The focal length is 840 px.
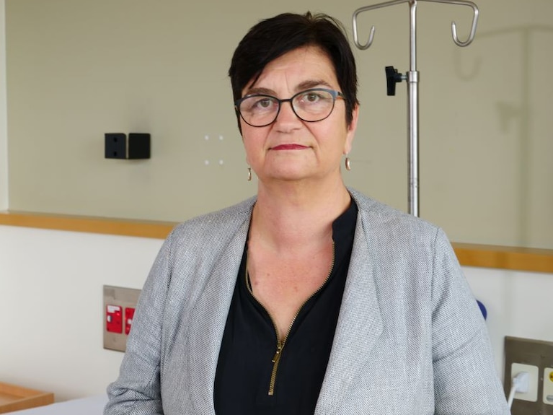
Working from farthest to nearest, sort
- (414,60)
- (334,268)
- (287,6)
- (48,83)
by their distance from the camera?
(48,83) > (287,6) > (414,60) > (334,268)

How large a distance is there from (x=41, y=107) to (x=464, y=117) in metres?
1.49

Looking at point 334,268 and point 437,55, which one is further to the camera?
point 437,55

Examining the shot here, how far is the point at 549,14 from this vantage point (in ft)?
6.16

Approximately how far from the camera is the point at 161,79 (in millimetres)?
2522

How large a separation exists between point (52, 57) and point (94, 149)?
0.36 m

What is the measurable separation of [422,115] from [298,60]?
78 cm

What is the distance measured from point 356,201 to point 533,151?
2.15 ft

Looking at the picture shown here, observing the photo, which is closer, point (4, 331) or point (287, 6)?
point (287, 6)

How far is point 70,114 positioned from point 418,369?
5.91 ft

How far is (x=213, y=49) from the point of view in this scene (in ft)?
7.90

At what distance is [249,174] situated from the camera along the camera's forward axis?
156 cm

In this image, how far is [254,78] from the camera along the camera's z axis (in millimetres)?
1367

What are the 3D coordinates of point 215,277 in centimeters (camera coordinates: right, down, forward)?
(-10, 12, 143)

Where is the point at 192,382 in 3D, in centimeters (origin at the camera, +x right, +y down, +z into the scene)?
(-14, 28, 136)

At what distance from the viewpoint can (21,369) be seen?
9.49 feet

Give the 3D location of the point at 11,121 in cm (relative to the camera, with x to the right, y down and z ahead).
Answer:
(-92, -30, 290)

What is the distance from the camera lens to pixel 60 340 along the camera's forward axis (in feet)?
9.12

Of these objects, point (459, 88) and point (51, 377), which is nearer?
point (459, 88)

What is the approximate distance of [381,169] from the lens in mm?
2145

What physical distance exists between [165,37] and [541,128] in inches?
45.5

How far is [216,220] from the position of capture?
152cm

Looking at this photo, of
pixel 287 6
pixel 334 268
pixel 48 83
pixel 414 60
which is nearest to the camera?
pixel 334 268
